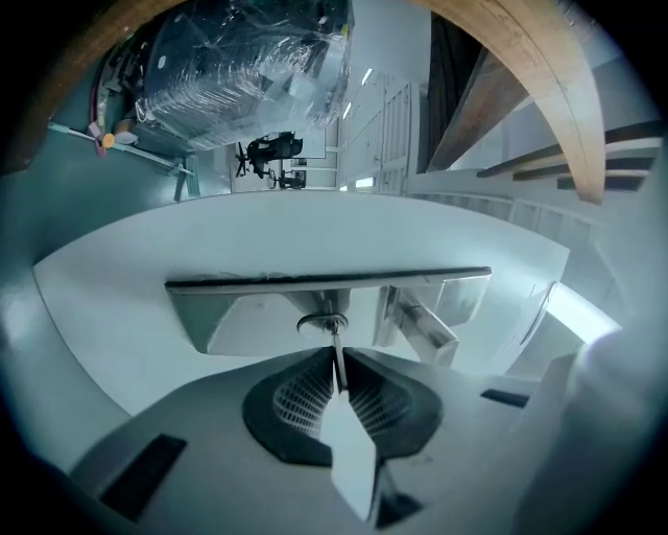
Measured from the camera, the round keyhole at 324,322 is 11.2 cm away.
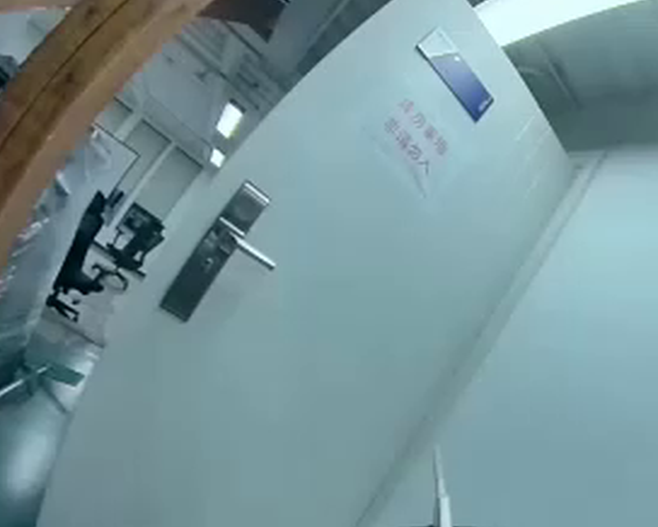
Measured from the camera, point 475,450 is 86.9 cm away.
